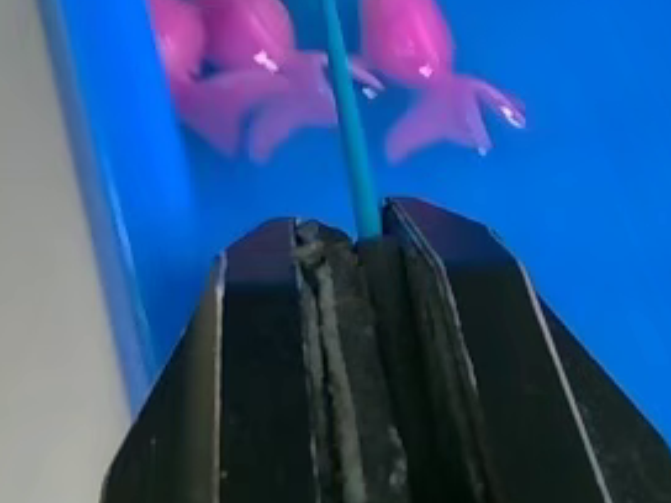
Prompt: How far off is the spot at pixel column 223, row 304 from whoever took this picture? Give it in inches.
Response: 2.8 in

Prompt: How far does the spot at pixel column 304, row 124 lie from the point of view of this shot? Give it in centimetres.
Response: 18.3 cm

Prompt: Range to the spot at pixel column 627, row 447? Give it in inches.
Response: 2.5 in

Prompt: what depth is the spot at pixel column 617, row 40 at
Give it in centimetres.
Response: 21.9 cm

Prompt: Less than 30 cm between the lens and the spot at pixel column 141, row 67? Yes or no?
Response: yes

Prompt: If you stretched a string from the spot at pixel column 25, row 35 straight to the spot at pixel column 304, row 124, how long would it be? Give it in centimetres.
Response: 5.7 cm

